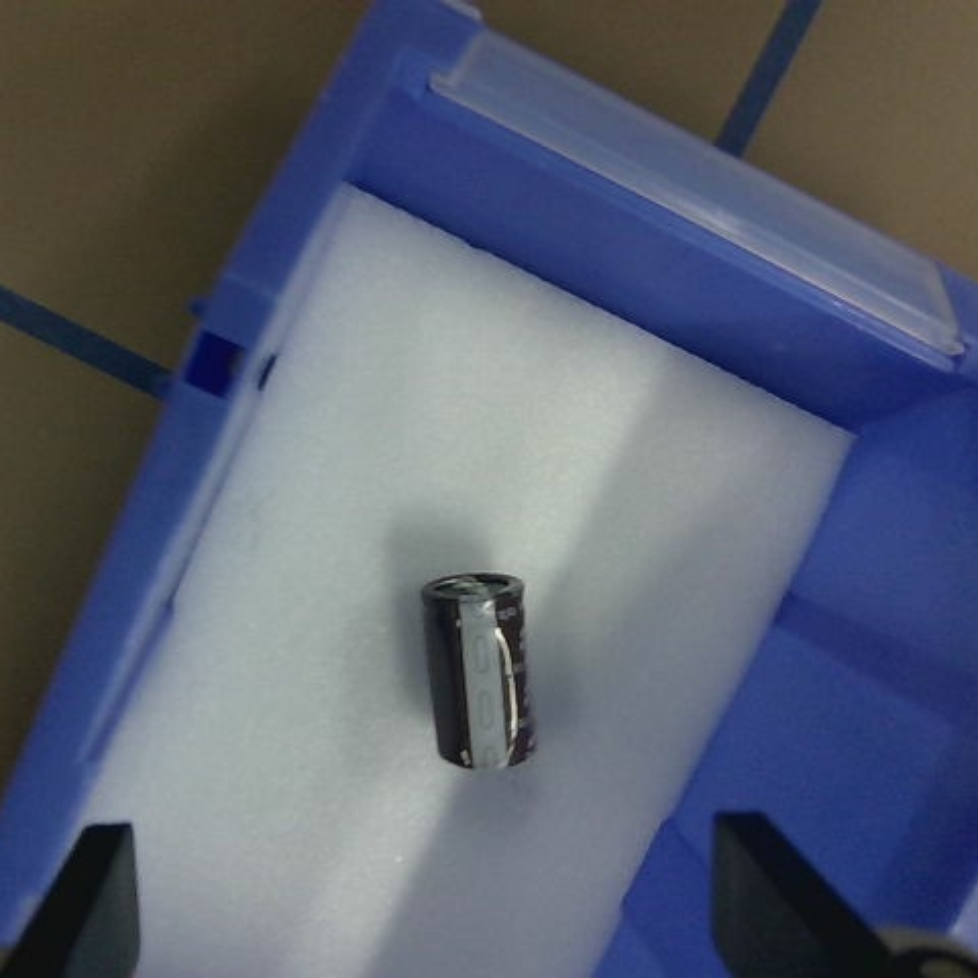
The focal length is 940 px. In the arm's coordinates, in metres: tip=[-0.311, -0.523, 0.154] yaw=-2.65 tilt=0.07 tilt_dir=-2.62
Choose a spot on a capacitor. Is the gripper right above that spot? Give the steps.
Capacitor: at (471, 610)
Where the gripper would land: (357, 632)
Offset right in the picture: about 0.032 m
Offset up in the picture: about 0.013 m
Picture right, in the arm's axes = (cos(yaw), sin(yaw)) = (cos(-2.65), sin(-2.65)) = (-0.882, -0.472)
Picture up, in the arm's axes = (-sin(yaw), cos(yaw)) = (0.472, -0.882)
Move = offset right * picture right + offset up * picture up = 0.032 * (-0.882, -0.472) + 0.013 * (0.472, -0.882) = (-0.022, -0.027) m
Target = tip + move = (-0.311, -0.523) + (-0.022, -0.027) = (-0.333, -0.550) m
Distance to move = sqrt((-0.022)^2 + (-0.027)^2) = 0.035 m
Lined up (within 0.02 m)? 0.035 >= 0.02, so no
